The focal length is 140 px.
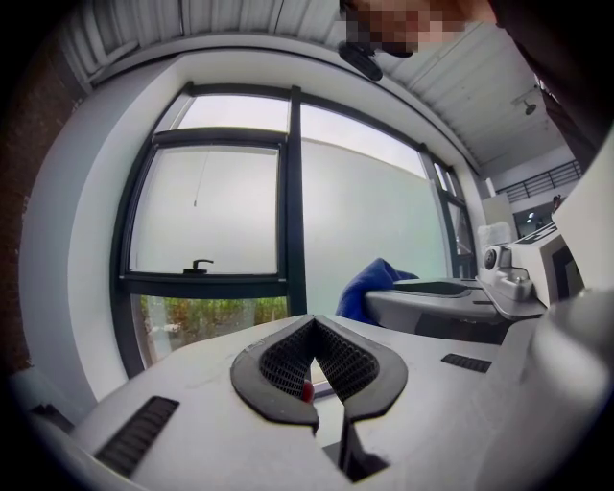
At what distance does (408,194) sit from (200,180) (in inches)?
59.84

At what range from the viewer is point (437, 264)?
1.12 meters

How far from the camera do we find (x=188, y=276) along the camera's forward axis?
51.5 centimetres

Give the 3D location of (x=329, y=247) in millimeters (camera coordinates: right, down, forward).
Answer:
(99, 39, 765)

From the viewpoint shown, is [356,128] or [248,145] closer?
[248,145]

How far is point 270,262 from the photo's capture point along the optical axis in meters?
0.68

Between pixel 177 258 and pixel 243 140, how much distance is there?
72.3cm

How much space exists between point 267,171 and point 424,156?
6.089 ft

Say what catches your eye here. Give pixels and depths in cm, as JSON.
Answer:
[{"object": "handle", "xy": [196, 263], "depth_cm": 56.2}, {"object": "upright bar", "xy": [294, 191], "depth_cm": 69.3}]

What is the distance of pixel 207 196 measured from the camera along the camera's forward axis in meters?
0.62

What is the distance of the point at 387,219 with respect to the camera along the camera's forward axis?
947 millimetres

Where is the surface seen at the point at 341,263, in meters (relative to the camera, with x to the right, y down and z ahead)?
(0.164, 0.125, 0.774)

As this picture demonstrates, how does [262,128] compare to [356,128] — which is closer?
[262,128]

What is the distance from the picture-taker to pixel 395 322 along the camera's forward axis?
84 millimetres

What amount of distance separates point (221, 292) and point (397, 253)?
1093mm

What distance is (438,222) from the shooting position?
1.23m

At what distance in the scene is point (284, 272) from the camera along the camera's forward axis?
0.64 metres
